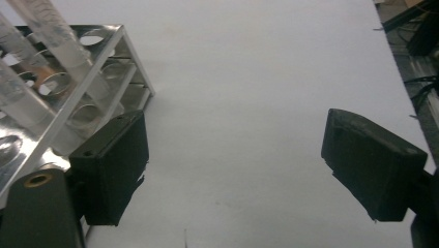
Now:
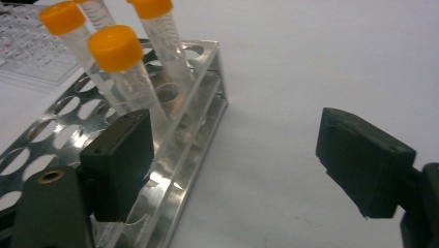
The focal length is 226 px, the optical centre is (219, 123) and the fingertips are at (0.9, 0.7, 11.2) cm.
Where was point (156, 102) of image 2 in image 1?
[31, 94]
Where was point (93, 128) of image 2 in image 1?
out of view
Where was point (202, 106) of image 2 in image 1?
[112, 97]
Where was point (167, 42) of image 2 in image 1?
[50, 26]
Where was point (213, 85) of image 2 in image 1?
[126, 73]
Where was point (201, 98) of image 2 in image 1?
[111, 88]
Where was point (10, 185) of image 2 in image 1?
out of view
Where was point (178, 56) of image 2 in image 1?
[66, 41]
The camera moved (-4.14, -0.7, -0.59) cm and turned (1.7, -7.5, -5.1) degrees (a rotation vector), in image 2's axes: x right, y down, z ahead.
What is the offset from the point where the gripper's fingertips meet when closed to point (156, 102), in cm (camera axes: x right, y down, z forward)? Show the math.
Same point in image 1: (31, 94)
Lens distortion: small
With the camera's turn undone = (31, 94) rotated by (-1.7, 7.5, 5.1) degrees = (80, 89)
Disparity in x = 80 - 156 = -76 px
Pixels from centre = 80 - 219 = -139 px
Depth = (focal length * move right - pixels from centre * move ahead) / disparity = (226 * (-4.14) - (-139) * (-0.59)) / (-76) = (-935.64 - 82.01) / (-76) = -1017.65 / (-76) = 13.4 cm
Right of the camera = (x - centre x) * depth / focal length = (156 - 219) * 13.4 / 226 = -3.7 cm
Down from the camera = (y - centre y) * depth / focal length = (102 - 123) * 13.4 / 226 = -1.2 cm
From the fingertips = (right, down, depth) - fingertips = (-3.7, -1.2, 13.4) - (0.9, 0.7, 11.2) = (-4.6, -1.9, 2.2) cm
Is that point where the fingertips would close? no
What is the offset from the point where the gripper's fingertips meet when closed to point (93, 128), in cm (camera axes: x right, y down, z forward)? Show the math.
Same point in image 1: out of view, so can't triangulate
Depth by eye: about 14.3 cm
Right of the camera = (x - centre x) * depth / focal length = (93 - 219) * 14.3 / 226 = -8.0 cm
Down from the camera = (y - centre y) * depth / focal length = (128 - 123) * 14.3 / 226 = 0.3 cm
From the fingertips = (right, down, depth) - fingertips = (-8.0, 0.3, 14.3) - (0.9, 0.7, 11.2) = (-8.9, -0.4, 3.1) cm
Is that point where the fingertips would close? no
